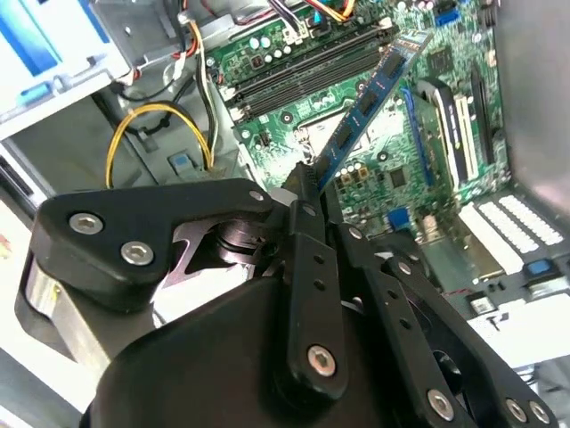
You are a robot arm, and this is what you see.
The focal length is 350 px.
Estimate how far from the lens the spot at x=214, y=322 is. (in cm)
7.2 cm
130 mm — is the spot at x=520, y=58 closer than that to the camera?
no
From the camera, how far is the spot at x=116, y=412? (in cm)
5.1 cm
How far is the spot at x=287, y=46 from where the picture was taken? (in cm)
29.6 cm
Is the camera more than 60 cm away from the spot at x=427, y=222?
no
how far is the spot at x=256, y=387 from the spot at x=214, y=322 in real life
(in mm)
16 mm
